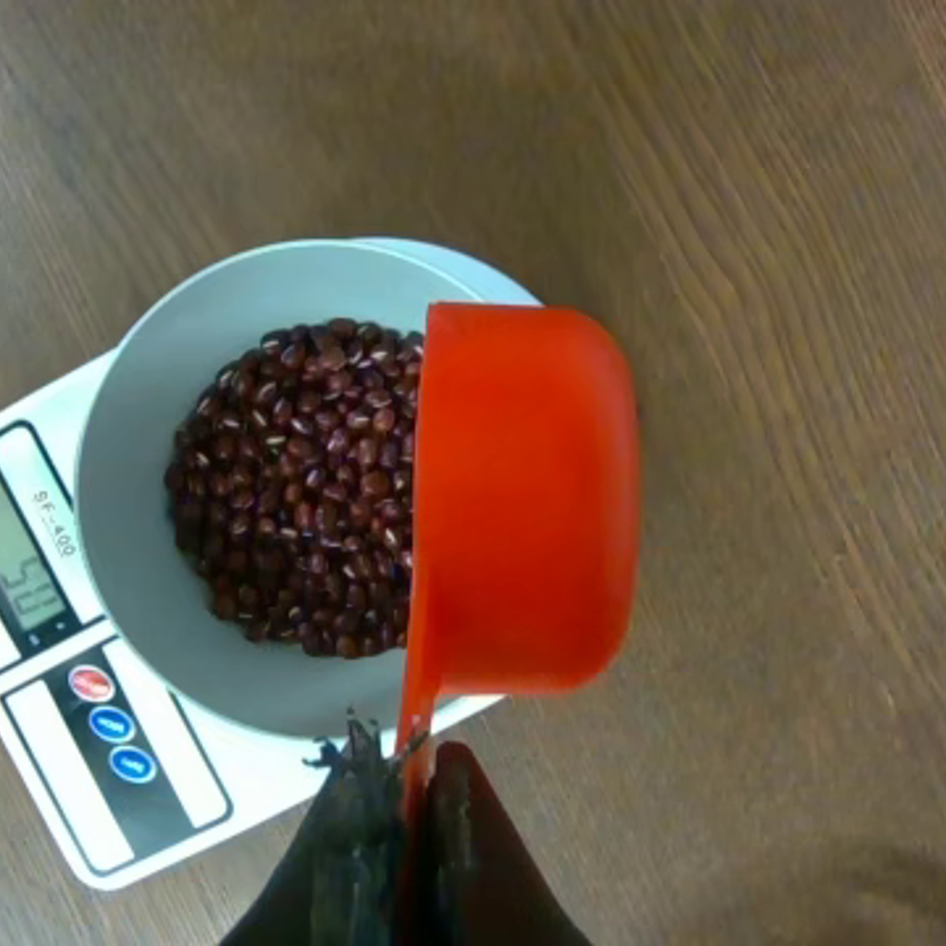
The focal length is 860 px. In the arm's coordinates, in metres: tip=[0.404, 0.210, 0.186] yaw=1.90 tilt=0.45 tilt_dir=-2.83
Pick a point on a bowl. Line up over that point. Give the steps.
Bowl: at (308, 279)
Where the gripper would land: (418, 606)
Gap right in the picture ≈ -0.029 m
Gap up in the picture ≈ 0.086 m
Picture right, in the arm's axes = (cos(yaw), sin(yaw)) = (cos(1.90), sin(1.90)) = (-0.323, 0.946)
Picture up, in the arm's axes = (-sin(yaw), cos(yaw)) = (-0.946, -0.323)
Move = gap right × picture right + gap up × picture up = -0.029 × (-0.323, 0.946) + 0.086 × (-0.946, -0.323) = (-0.072, -0.055) m
New position = tip + move = (0.404, 0.210) + (-0.072, -0.055) = (0.332, 0.155) m
Length of the move = √((-0.072)² + (-0.055)²) = 0.091 m
Already lined up (within 0.02 m)? 0.091 ≥ 0.02, so no
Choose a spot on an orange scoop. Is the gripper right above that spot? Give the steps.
Orange scoop: at (524, 542)
Where the gripper would land: (418, 606)
Gap right in the picture ≈ 0.011 m
Gap up in the picture ≈ 0.027 m
Picture right, in the arm's axes = (cos(yaw), sin(yaw)) = (cos(1.90), sin(1.90)) = (-0.323, 0.946)
Picture up, in the arm's axes = (-sin(yaw), cos(yaw)) = (-0.946, -0.323)
Move = gap right × picture right + gap up × picture up = 0.011 × (-0.323, 0.946) + 0.027 × (-0.946, -0.323) = (-0.029, 0.002) m
New position = tip + move = (0.404, 0.210) + (-0.029, 0.002) = (0.375, 0.212) m
Length of the move = √((-0.029)² + 0.002²) = 0.029 m
Lined up (within 0.02 m)? 0.029 ≥ 0.02, so no
